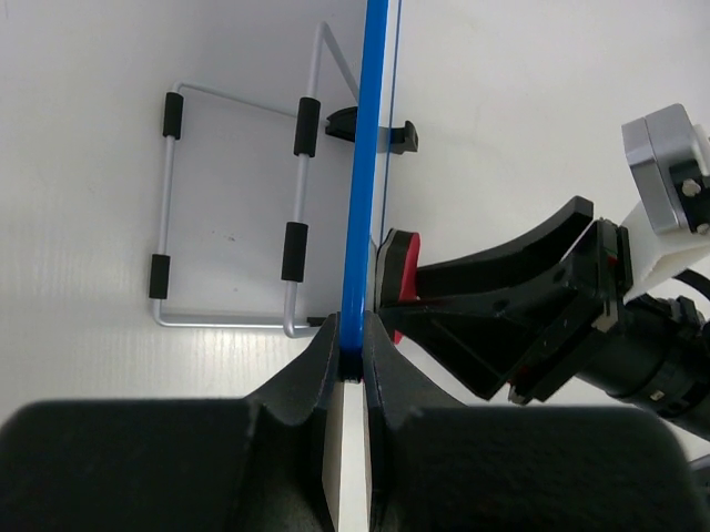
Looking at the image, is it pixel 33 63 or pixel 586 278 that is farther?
pixel 33 63

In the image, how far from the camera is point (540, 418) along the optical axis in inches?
1.32

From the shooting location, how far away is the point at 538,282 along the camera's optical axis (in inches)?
7.87

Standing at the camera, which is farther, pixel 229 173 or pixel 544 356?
pixel 229 173

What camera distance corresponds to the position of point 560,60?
45.1 centimetres

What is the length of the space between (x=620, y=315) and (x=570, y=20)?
425mm

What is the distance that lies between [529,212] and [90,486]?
1.390 feet

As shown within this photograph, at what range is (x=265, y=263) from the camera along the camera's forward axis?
10.98 inches

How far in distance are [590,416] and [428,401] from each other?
0.151ft

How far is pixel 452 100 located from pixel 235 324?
0.835 ft

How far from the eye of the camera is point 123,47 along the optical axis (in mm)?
244

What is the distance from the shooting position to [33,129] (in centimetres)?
22.3

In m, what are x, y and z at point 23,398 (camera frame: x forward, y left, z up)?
(0.218, 0.169, -0.064)

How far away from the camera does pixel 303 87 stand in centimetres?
29.6

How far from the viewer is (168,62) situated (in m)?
0.255

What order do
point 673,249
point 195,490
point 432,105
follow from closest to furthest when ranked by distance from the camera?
1. point 195,490
2. point 673,249
3. point 432,105

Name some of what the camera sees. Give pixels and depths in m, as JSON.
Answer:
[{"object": "whiteboard", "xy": [369, 166], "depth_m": 0.120}]

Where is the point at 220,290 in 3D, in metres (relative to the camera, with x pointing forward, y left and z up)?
(0.265, 0.084, -0.011)
